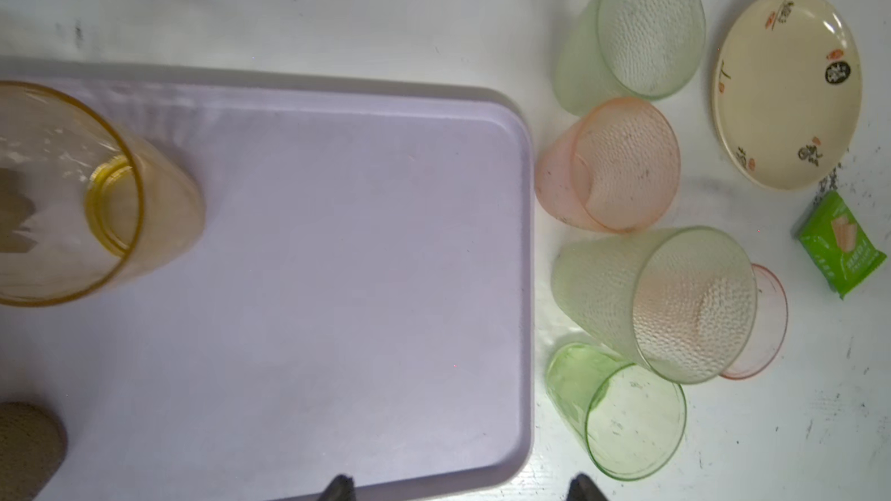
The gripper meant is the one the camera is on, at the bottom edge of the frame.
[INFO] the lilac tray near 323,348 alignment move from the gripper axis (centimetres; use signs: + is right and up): -9.3, -7.6
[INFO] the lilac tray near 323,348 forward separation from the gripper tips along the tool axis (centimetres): 15.8
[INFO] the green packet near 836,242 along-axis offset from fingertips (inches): 9.9
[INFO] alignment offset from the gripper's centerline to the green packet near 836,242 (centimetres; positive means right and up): 34.1, -4.1
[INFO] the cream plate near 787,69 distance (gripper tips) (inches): 16.9
